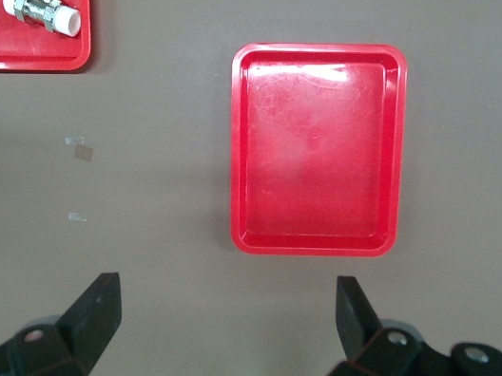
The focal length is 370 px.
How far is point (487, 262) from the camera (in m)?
0.61
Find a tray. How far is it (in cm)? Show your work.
Position in the image: (318, 117)
Edges: (317, 254), (319, 44)
Size in pixels = sqrt((319 - 317)**2 + (254 - 44)**2) = 210 px
Physical size ~ 32.7 cm
Distance = focal length * physical size / size in pixels = 370 * 32.7 / 210 = 57.6 cm
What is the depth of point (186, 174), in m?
0.61
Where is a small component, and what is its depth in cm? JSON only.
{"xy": [46, 9], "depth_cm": 53.5}
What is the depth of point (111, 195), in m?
0.62
